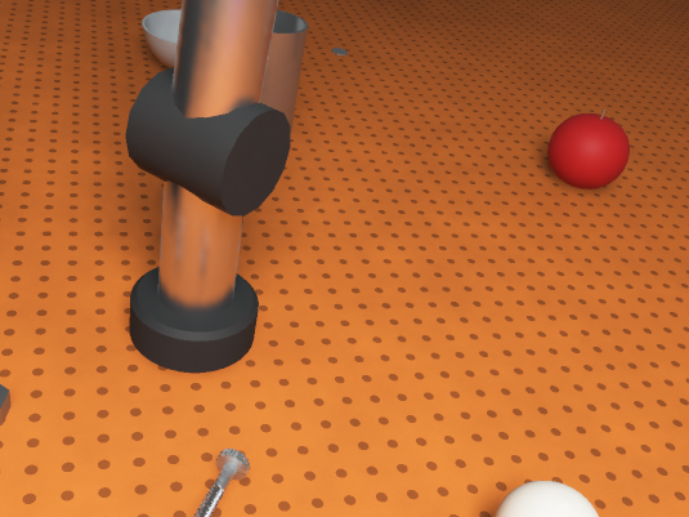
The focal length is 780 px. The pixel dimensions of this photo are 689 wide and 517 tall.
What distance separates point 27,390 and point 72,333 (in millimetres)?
57

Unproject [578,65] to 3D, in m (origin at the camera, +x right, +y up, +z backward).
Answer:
(0.343, 0.283, -1.167)

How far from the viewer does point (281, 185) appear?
721 mm

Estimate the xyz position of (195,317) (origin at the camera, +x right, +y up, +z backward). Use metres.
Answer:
(-0.095, -0.038, -0.491)

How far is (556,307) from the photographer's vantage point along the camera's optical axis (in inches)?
25.14

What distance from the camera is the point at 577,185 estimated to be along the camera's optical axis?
0.806 metres

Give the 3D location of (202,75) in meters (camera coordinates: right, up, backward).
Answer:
(-0.074, 0.095, -0.406)

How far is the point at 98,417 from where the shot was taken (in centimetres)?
45.5

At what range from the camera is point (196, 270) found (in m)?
0.471

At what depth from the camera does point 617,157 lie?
783 mm

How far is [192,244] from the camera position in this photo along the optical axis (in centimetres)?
45.9

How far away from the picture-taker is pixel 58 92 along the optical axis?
31.31 inches

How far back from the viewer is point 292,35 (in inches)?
28.84
